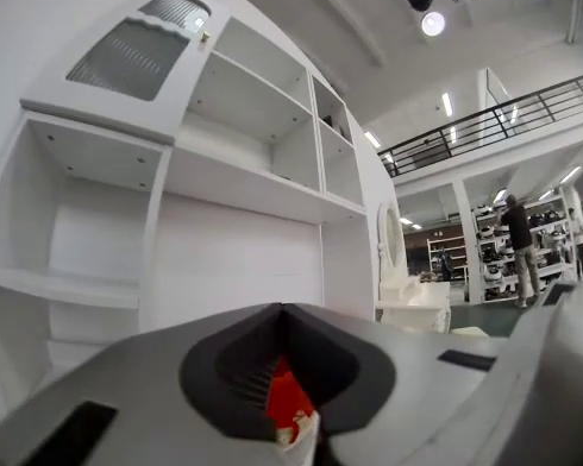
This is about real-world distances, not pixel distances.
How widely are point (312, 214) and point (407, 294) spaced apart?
1.165 m

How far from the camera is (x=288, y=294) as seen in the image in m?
0.672

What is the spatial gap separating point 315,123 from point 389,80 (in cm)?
444.8

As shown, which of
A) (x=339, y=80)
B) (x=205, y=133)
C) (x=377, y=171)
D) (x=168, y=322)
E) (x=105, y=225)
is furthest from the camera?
(x=339, y=80)

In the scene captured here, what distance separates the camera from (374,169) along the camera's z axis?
1724mm

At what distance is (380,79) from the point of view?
305.5 cm

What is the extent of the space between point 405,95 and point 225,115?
15.455ft

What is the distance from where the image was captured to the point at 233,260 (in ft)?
1.767

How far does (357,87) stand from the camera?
11.018 feet

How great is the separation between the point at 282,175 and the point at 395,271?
1.418 meters

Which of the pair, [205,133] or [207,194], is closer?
[207,194]

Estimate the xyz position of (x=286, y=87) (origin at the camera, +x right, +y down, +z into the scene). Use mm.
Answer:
(-9, -662, 669)

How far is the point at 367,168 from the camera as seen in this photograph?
5.148ft

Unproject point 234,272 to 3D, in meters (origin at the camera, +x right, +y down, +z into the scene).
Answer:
(-0.173, 0.126, 0.536)

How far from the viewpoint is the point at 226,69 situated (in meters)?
0.347

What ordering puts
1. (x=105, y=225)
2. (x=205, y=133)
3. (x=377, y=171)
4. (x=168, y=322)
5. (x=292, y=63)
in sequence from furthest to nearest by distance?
(x=377, y=171)
(x=292, y=63)
(x=205, y=133)
(x=168, y=322)
(x=105, y=225)

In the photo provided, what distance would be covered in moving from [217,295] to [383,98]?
16.282 ft

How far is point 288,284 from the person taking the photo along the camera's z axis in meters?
0.679

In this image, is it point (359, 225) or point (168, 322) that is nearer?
point (168, 322)

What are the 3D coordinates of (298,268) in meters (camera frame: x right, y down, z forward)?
(0.027, 0.142, 0.723)

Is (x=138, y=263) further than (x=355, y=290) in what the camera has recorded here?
No

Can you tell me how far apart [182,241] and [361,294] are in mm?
645

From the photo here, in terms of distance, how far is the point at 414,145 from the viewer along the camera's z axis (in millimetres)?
3600
